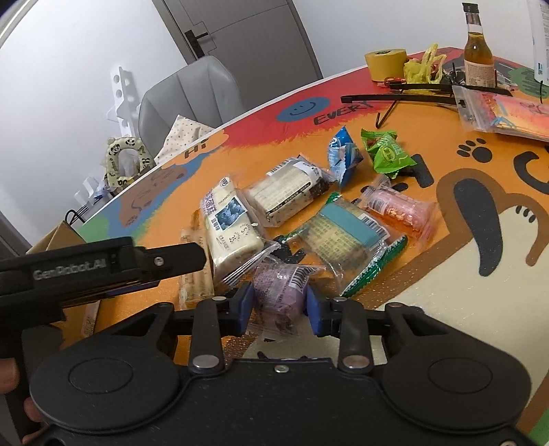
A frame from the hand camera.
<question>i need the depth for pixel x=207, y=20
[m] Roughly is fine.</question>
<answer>1.31 meters</answer>
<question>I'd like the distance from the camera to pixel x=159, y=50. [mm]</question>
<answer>1348 millimeters</answer>
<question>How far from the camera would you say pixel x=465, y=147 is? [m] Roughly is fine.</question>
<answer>0.21 meters</answer>
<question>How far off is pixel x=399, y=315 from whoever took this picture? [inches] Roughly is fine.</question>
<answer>3 inches</answer>
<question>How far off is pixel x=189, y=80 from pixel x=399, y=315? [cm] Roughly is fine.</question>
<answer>113 centimeters</answer>
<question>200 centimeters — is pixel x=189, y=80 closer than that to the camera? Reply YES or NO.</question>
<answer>YES</answer>
